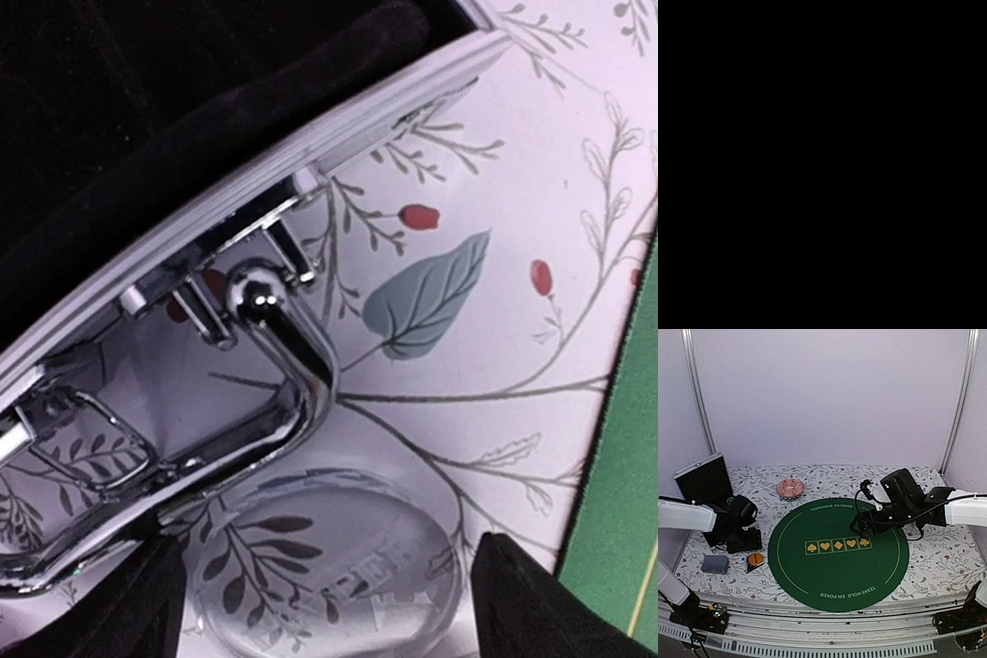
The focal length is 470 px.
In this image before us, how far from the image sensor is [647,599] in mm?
106

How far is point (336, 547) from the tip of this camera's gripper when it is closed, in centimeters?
0.4

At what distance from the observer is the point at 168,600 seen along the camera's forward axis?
0.084 m

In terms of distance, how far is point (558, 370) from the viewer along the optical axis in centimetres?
9.8

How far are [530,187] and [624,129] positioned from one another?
0.035 meters

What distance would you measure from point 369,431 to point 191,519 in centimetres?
4.4

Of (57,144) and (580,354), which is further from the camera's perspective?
(580,354)

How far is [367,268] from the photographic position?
93 mm

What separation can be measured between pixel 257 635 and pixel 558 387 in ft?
0.310

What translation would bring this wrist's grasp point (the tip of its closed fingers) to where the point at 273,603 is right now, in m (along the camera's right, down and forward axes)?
(-0.013, 0.015, 0.004)

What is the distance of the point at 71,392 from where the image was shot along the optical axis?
0.076m

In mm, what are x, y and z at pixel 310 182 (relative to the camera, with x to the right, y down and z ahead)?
(-2, -20, 61)

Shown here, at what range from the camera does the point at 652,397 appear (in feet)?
0.324

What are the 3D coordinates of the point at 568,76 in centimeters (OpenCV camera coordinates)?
(5.8, -6.1, 9.2)

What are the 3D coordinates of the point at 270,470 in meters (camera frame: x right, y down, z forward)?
(-0.012, 0.030, 0.095)

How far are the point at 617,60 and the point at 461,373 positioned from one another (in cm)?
9.2

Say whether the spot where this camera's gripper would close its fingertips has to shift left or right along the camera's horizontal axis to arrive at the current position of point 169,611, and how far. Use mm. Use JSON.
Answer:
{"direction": "left", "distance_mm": 34}

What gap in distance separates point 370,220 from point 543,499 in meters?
0.078

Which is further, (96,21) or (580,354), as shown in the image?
(580,354)

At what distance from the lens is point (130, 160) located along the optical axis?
0.051 m

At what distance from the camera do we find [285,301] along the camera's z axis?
0.217 ft

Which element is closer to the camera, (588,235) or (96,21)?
(96,21)

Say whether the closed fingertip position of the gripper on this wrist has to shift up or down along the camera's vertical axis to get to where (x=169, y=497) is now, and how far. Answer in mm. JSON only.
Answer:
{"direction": "up", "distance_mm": 17}

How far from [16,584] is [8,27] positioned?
12.9 cm

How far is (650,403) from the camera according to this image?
0.099 metres
